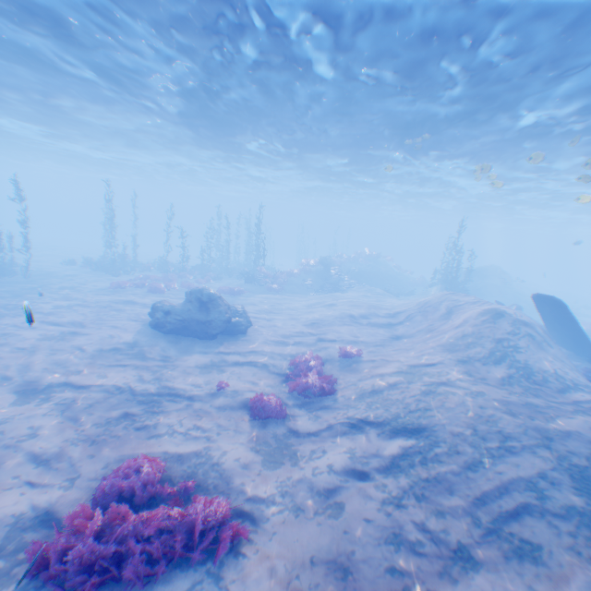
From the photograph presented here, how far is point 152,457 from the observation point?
654 cm

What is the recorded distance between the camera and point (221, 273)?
35.3 metres

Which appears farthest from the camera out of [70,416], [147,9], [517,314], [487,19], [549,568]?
[517,314]

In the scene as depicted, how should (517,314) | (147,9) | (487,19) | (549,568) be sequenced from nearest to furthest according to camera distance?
(549,568) → (487,19) → (147,9) → (517,314)

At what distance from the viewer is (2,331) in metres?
13.1

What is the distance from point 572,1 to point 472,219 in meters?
60.0

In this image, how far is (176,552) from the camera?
4871 mm

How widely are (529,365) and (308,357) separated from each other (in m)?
7.74

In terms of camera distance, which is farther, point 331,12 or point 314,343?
point 314,343

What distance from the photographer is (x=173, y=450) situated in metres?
7.34

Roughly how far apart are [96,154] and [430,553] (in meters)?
47.1

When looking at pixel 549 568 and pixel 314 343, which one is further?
pixel 314 343

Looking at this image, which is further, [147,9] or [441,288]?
[441,288]

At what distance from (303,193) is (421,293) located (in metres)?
28.9

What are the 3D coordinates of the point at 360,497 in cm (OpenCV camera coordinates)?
(135, 417, 611)

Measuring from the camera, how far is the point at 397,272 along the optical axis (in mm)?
41344

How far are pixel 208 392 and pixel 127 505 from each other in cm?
491

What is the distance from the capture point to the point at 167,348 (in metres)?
13.2

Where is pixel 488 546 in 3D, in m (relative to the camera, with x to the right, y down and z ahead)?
(3.13, 4.07, 4.80)

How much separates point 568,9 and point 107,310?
22918mm

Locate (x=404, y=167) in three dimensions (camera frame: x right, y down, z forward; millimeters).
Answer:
(9989, -11774, 27203)

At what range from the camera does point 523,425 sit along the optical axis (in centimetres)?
682

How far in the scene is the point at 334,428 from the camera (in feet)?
27.4
